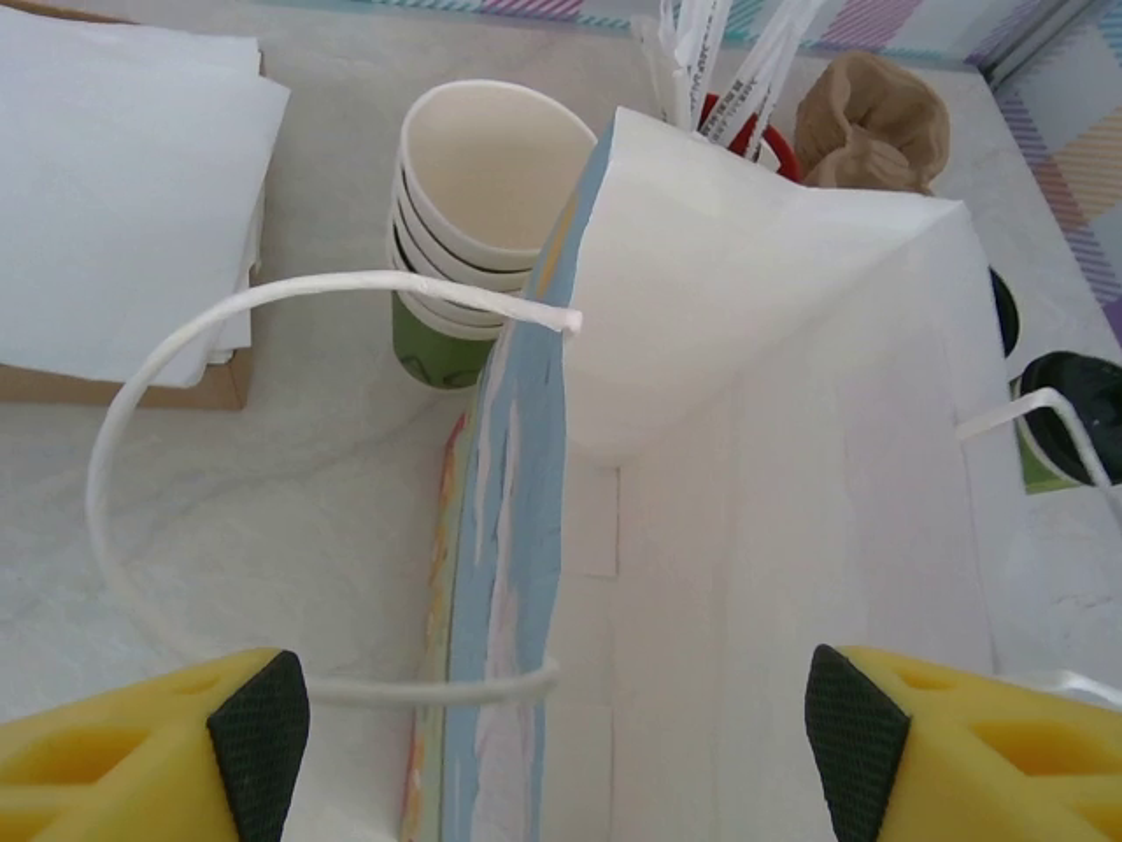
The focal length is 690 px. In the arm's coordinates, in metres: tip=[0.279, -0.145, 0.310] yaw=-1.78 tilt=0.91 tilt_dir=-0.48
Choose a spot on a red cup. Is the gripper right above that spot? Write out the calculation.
Red cup: pixel (781, 153)
Spot straight below the gripper: (370, 714)
Offset right in the image ≈ 0.208 m
Offset up in the image ≈ 0.317 m
Image right, in the arm's axes = (cos(yaw), sin(yaw)) = (cos(-1.78), sin(-1.78)) = (-0.208, -0.978)
Image up, in the arm's axes = (-sin(yaw), cos(yaw)) = (0.978, -0.208)
Move = offset right × image right + offset up × image up = 0.208 × (-0.208, -0.978) + 0.317 × (0.978, -0.208) = (0.267, -0.269) m
Goal = tip + move = (0.279, -0.145) + (0.267, -0.269) = (0.546, -0.414) m
Distance to move = √(0.267² + (-0.269)²) = 0.379 m
Lined up (within 0.02 m)? 0.379 ≥ 0.02, so no
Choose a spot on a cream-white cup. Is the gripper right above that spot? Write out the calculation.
Cream-white cup: pixel (493, 153)
Spot straight below the gripper: (370, 714)
Offset right in the image ≈ 0.021 m
Offset up in the image ≈ 0.235 m
Image right, in the arm's axes = (cos(yaw), sin(yaw)) = (cos(-1.78), sin(-1.78)) = (-0.208, -0.978)
Image up, in the arm's axes = (-sin(yaw), cos(yaw)) = (0.978, -0.208)
Move = offset right × image right + offset up × image up = 0.021 × (-0.208, -0.978) + 0.235 × (0.978, -0.208) = (0.225, -0.069) m
Goal = tip + move = (0.279, -0.145) + (0.225, -0.069) = (0.504, -0.214) m
Distance to move = √(0.225² + (-0.069)²) = 0.235 m
Lined up (within 0.02 m)? 0.235 ≥ 0.02, so no
